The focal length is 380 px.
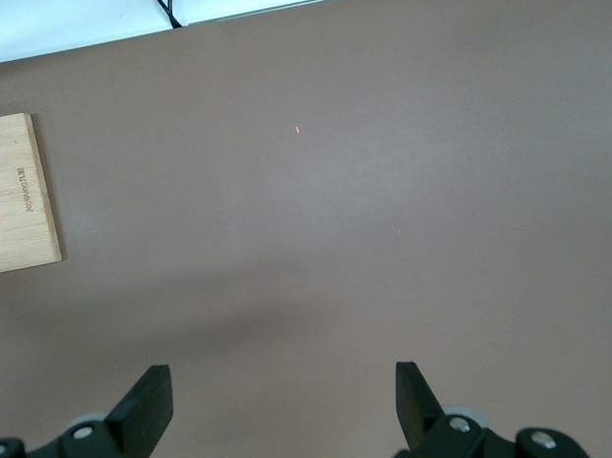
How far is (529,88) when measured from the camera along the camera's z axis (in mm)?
598

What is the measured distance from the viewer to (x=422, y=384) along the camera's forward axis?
0.127 m

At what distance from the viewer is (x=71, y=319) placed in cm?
61.8

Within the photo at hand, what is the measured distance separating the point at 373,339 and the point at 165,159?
1.449ft

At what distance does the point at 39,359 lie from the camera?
621 mm

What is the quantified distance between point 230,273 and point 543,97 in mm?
573

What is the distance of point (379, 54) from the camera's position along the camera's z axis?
0.596 m

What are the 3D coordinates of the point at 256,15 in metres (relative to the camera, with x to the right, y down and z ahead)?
(-0.078, -0.334, 0.593)

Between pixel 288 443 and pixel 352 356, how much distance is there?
0.183 m

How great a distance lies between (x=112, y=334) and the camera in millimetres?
619

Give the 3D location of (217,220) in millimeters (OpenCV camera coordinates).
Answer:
(-140, -13, 609)

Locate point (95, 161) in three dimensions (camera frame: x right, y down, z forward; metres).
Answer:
(-0.334, -0.107, 0.605)

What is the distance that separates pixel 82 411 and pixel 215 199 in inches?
16.46

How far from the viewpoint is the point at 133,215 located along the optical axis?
0.609 meters

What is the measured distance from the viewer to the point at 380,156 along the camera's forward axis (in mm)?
604

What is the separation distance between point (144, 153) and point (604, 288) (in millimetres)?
778

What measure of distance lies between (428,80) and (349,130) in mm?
147

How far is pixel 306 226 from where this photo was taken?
2.000ft
